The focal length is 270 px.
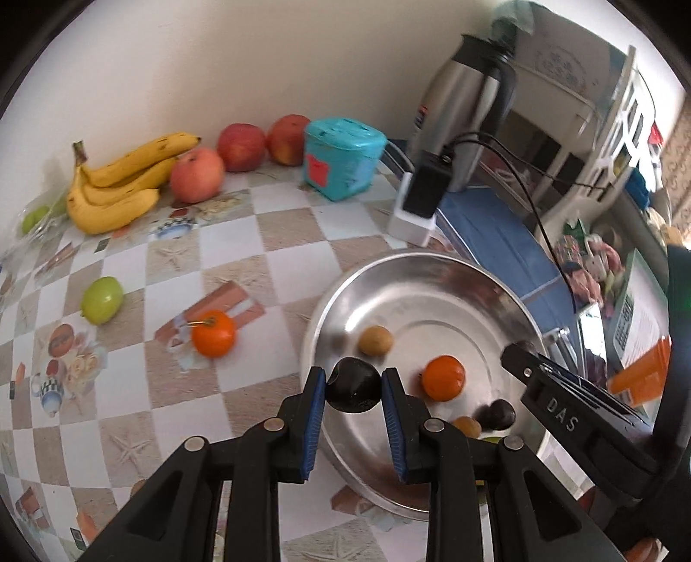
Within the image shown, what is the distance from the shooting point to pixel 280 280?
0.238m

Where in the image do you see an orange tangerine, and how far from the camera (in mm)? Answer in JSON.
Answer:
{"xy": [444, 377], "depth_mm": 186}

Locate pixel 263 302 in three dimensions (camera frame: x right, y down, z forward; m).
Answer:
(-0.076, -0.001, 0.224)

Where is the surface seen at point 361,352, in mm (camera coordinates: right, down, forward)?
(9, 39, 215)

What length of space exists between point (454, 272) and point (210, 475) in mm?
255

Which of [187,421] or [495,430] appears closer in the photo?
[187,421]

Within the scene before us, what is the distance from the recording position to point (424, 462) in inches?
2.65

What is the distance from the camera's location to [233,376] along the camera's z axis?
187 millimetres

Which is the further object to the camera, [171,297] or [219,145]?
[219,145]

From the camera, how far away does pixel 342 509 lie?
5.85 inches

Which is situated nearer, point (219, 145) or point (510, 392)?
point (510, 392)

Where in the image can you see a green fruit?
(102, 299)

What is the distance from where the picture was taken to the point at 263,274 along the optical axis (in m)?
0.238

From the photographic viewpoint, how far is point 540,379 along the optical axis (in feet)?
0.307

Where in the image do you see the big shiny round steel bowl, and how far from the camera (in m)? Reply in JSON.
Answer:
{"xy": [432, 270], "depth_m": 0.250}

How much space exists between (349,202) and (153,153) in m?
0.283

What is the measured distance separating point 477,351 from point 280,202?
0.274 meters

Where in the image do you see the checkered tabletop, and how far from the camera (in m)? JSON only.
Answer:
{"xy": [281, 268], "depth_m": 0.245}

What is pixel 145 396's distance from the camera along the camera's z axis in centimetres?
16.0

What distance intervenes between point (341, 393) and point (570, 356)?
0.289 meters

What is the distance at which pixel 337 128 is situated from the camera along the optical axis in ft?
0.836

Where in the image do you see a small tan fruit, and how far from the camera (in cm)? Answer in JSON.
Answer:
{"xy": [377, 340], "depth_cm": 20.1}

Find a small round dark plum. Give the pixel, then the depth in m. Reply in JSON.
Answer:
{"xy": [353, 386], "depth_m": 0.121}
